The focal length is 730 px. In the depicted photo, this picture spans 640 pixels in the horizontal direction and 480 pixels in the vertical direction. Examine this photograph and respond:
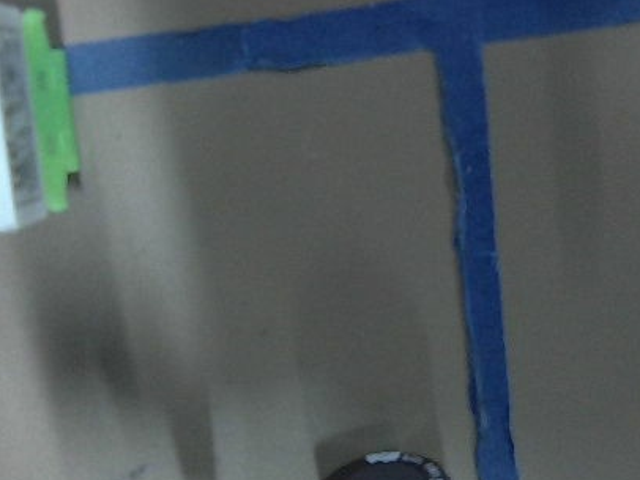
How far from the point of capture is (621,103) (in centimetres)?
15.0

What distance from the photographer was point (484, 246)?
0.157 m

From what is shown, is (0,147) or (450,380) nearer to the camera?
(0,147)

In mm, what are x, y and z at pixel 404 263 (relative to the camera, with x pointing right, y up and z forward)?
(18, -5, 158)

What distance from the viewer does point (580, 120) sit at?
0.151 m

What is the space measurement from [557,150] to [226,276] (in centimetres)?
7.6

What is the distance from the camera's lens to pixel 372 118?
15.2 cm

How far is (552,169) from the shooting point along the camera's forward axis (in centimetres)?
15.3

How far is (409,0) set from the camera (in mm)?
146

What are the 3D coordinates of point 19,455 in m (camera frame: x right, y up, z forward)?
(-0.069, -0.050, 0.169)

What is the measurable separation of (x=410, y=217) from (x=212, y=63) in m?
0.052

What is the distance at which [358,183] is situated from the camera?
0.155 m

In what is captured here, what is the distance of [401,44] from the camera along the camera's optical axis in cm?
14.8

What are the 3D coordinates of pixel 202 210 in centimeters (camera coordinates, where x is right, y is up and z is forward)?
(-2.5, 0.6, 15.6)

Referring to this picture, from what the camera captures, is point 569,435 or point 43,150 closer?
point 43,150

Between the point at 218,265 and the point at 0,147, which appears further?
the point at 218,265

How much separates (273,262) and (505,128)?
0.186 feet

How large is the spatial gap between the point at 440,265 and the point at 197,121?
0.060 m

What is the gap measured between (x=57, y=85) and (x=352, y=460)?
0.336 feet

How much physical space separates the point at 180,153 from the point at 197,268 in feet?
0.081

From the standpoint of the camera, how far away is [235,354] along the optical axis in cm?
16.3
